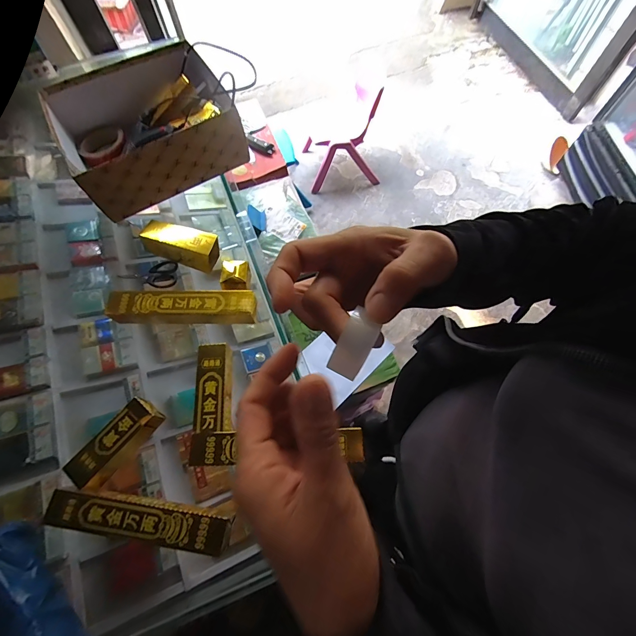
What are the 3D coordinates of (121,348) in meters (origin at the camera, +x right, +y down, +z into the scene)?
(-0.374, 0.059, 0.639)

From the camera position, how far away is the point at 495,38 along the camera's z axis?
82.63 inches

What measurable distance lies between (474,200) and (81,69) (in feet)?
5.232

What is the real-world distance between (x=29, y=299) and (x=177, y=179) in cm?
35.9

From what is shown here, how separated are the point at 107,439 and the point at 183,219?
572 millimetres

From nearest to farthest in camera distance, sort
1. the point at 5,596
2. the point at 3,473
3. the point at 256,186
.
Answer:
the point at 5,596, the point at 3,473, the point at 256,186

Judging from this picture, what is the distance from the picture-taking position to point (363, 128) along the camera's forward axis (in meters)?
1.549

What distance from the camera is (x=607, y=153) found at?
133.7 cm

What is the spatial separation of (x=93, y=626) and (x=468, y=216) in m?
1.875

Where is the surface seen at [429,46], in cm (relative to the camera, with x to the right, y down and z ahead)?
(72.0, -175.2, 216.9)

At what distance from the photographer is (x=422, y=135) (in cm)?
188.6

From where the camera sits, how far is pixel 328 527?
0.502 ft

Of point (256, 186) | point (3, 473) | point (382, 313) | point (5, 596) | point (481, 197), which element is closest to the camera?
point (382, 313)

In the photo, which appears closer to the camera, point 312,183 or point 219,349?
point 219,349

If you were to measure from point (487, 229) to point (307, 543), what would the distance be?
24.4 cm

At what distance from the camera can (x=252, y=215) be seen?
892 mm

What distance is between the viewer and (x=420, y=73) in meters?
2.096

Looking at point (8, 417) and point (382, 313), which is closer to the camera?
point (382, 313)

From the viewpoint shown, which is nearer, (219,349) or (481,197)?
(219,349)

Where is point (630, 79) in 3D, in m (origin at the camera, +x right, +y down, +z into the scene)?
(1.138, -0.870, 1.223)

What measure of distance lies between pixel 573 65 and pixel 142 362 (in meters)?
2.472

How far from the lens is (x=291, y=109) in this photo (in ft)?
6.849

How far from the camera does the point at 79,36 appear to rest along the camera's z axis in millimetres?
892
